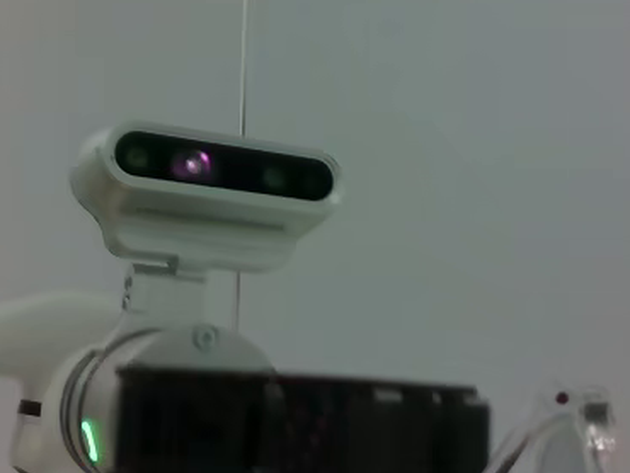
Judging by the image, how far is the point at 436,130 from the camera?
2.512ft

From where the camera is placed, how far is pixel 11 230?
72.9 centimetres

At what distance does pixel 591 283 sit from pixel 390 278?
157mm

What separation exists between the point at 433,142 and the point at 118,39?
24.1 cm

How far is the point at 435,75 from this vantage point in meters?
0.760

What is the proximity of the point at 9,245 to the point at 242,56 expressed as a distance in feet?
0.699

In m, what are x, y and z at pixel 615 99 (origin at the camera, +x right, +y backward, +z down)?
(0.227, -0.781, -0.104)

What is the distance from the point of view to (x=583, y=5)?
0.768 meters

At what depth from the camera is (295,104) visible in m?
0.748

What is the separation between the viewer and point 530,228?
30.91 inches

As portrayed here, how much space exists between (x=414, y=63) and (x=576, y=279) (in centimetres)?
20.8

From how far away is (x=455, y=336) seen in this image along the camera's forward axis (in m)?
0.787

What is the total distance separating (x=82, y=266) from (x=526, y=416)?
354mm

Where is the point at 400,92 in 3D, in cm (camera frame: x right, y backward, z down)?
(6.4, -75.8, -10.7)

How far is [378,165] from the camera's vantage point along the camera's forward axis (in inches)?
30.03

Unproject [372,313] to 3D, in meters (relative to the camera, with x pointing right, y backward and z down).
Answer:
(0.043, -0.775, 0.058)

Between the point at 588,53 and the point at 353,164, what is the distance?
196 mm

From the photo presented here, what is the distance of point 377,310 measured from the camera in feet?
2.545
